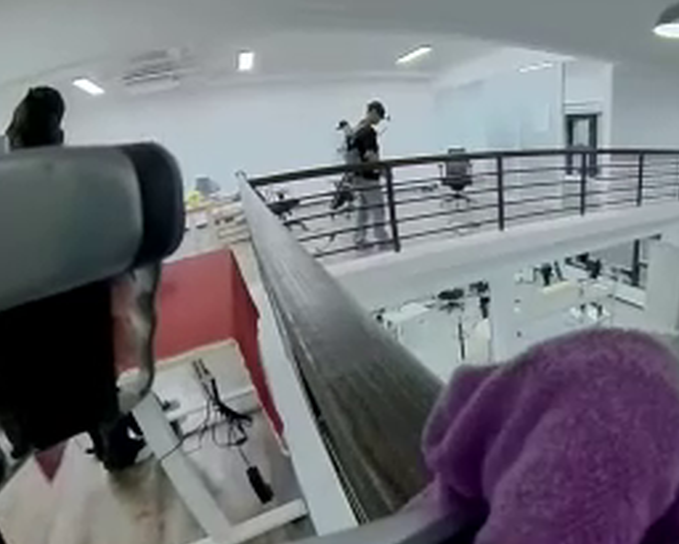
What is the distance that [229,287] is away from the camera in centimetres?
143.7

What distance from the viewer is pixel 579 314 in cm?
501.1

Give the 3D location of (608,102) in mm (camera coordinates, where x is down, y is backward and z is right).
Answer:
(-2410, -4255, 3272)

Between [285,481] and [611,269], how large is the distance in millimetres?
9366

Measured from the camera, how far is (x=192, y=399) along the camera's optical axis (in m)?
2.240

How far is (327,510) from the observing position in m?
1.245

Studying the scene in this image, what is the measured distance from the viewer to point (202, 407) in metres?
2.095

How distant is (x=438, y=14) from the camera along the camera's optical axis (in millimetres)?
3422

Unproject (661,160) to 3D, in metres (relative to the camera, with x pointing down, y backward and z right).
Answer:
(-1.900, -4.572, 4.594)

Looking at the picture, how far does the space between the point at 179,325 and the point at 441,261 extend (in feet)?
9.758

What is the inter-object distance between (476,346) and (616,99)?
14.612ft

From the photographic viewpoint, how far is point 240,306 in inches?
56.06

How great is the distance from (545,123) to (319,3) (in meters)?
4.035

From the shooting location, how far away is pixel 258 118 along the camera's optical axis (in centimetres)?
851.4

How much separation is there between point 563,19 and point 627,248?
623.2 cm

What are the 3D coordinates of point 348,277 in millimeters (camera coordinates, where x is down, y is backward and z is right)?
(45, -3633, 77)

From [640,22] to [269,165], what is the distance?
23.637 ft

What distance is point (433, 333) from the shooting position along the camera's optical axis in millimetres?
7965
